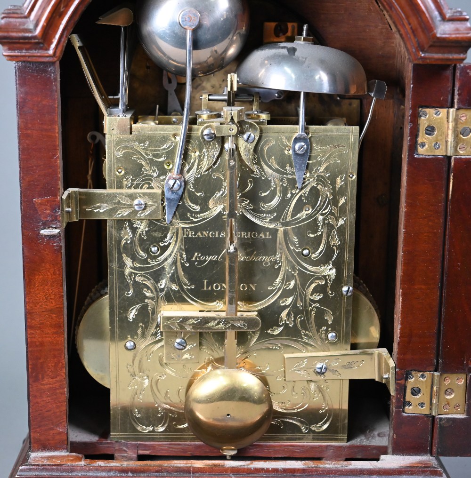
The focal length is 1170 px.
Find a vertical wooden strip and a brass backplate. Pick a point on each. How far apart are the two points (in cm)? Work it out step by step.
Vertical wooden strip: at (41, 251), depth: about 71.9 cm
Brass backplate: at (269, 274), depth: about 75.7 cm
Difference in the image plane: about 14.1 cm
Depth difference = 75.7 - 71.9 = 3.8 cm
Straight-line distance = sqrt(difference in the image plane^2 + depth difference^2) = sqrt(14.1^2 + 3.8^2) = 14.6 cm
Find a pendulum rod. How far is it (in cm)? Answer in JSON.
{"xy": [231, 257], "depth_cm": 74.2}
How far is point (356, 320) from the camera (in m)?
0.777
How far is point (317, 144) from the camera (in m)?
0.741
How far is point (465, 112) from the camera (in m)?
0.709
